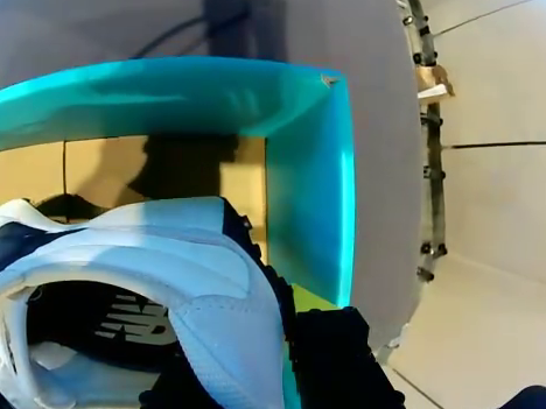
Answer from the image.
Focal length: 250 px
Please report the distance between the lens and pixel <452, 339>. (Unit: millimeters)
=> 1004
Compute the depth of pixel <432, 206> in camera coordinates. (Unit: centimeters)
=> 136.9
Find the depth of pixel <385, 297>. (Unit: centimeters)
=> 32.0
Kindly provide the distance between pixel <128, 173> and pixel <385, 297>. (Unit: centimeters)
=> 36.4
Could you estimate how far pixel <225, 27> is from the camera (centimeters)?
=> 21.7
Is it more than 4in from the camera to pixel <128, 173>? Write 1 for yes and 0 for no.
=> 1
